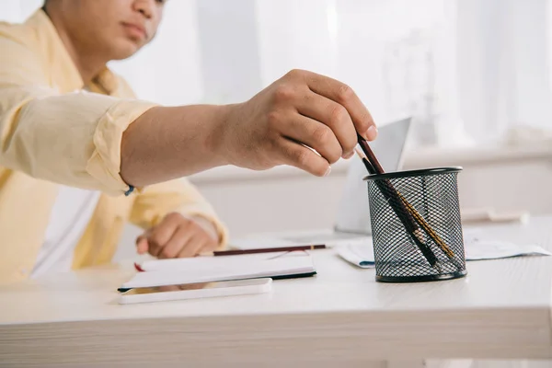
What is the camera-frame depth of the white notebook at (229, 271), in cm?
71.7
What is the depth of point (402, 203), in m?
0.58
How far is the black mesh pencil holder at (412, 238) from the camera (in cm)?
58.9
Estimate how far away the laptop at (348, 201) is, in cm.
128.1
